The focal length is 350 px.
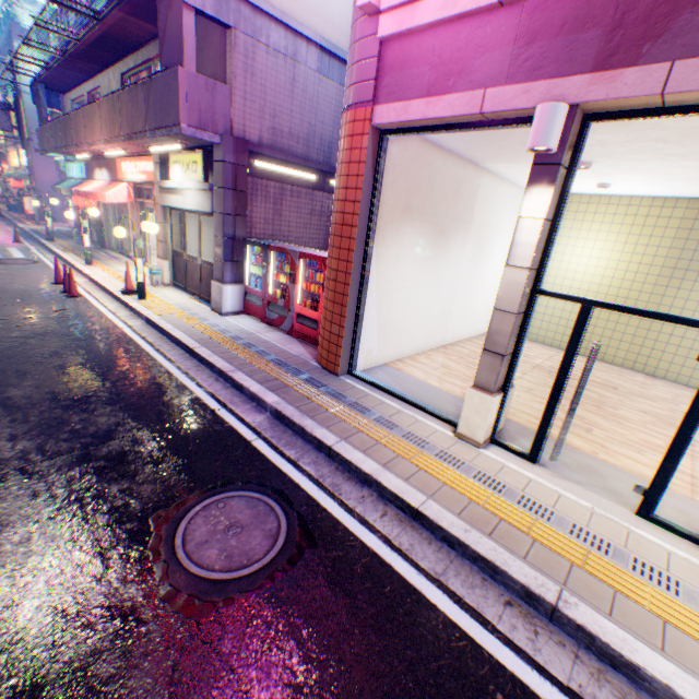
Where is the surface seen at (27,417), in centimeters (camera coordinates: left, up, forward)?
(436, -92, 473)

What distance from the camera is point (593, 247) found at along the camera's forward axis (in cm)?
977

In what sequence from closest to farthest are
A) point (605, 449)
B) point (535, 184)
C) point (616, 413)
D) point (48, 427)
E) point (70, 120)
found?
point (535, 184)
point (48, 427)
point (605, 449)
point (616, 413)
point (70, 120)

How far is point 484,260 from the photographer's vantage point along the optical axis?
9.91 m

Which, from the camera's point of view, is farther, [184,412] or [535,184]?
[184,412]

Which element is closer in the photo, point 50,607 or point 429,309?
point 50,607

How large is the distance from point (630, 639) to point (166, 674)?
11.4 ft

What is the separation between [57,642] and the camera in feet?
8.02

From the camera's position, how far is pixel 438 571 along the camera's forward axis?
3318 millimetres

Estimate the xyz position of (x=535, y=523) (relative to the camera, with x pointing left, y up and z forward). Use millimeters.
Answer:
(-2015, -1885, 3781)

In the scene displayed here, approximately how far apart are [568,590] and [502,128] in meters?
5.07

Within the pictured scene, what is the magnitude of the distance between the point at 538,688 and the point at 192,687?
8.00 feet

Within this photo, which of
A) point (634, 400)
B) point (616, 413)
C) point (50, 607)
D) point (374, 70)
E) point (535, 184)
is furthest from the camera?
point (634, 400)

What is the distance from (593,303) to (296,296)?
5.88 m

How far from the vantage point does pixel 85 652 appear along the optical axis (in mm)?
2410

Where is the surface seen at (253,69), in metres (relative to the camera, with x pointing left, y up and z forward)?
(2.27, 6.66, 8.30)

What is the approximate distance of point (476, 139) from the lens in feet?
19.3

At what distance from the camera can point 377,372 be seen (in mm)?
7199

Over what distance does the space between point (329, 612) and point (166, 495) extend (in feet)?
6.95

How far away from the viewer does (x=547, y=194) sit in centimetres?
397

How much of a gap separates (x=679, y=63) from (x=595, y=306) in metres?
2.25

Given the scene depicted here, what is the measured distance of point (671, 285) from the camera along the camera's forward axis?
881 centimetres

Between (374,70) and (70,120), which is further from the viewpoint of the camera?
(70,120)
